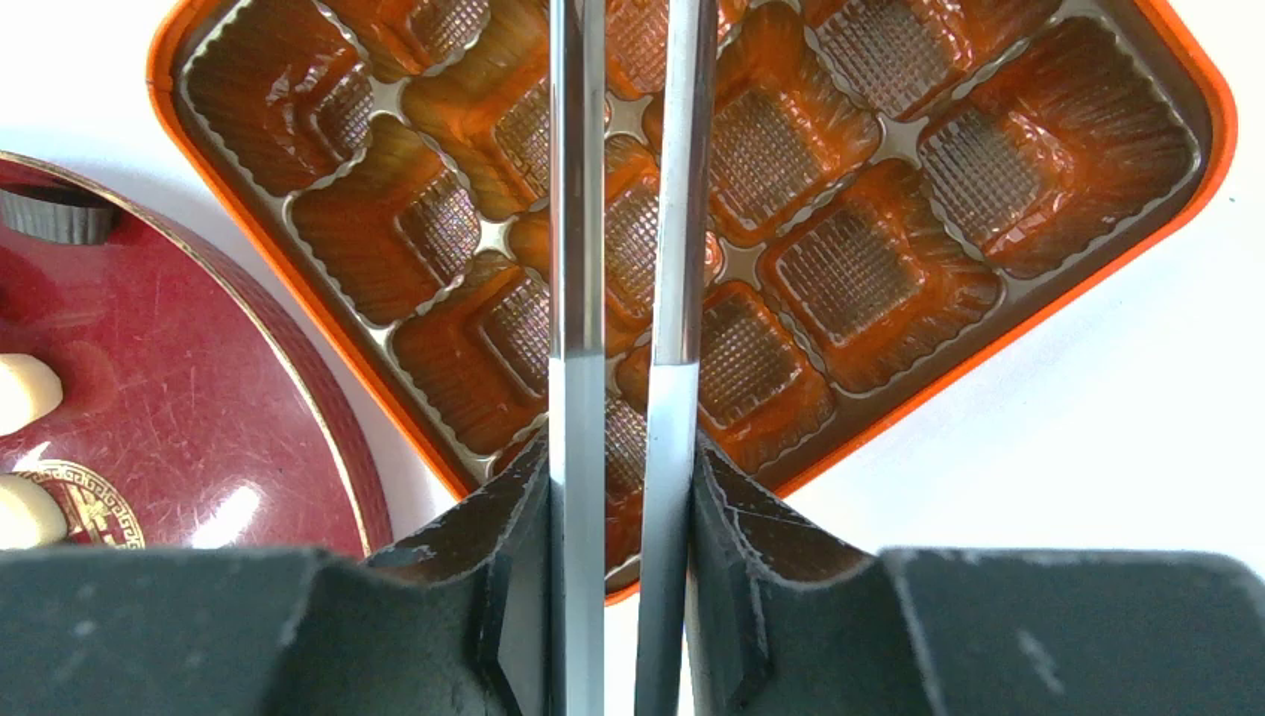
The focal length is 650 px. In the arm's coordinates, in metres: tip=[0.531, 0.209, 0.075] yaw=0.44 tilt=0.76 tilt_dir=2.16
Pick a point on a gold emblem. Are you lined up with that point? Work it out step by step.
Gold emblem: at (99, 513)
Going straight down, the gripper lands at: (648, 391)
Error right in the image ≈ -0.221 m
Error up in the image ≈ -0.058 m
Image right, in the arm's axes = (cos(yaw), sin(yaw)) = (cos(0.44), sin(0.44)) = (0.905, 0.426)
Image up, in the arm's axes = (-sin(yaw), cos(yaw)) = (-0.426, 0.905)
Move = error right × image right + error up × image up = -0.221 × (0.905, 0.426) + (-0.058) × (-0.426, 0.905) = (-0.175, -0.147) m
New position = tip + move = (0.531, 0.209) + (-0.175, -0.147) = (0.356, 0.062) m
Distance to move = √((-0.175)² + (-0.147)²) = 0.229 m
Lined up (within 0.02 m)? 0.229 ≥ 0.02, so no
